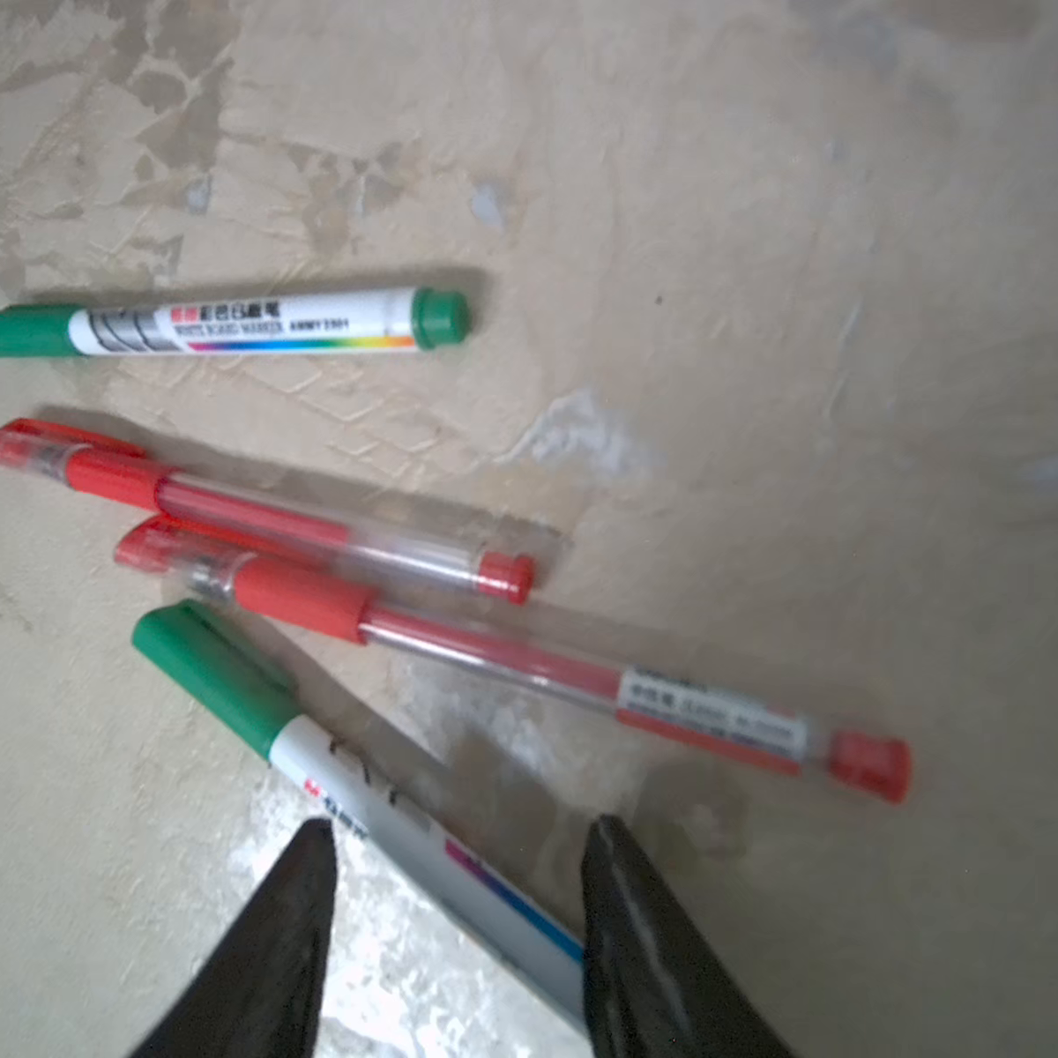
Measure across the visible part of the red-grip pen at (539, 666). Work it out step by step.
Real size ≈ 14.9 cm
Edges: (122, 540), (910, 779)
Size in the image = √((910 - 122)² + (779 - 540)²) = 823 px
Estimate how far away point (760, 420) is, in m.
0.094
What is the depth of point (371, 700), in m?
0.118
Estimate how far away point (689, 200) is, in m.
0.100
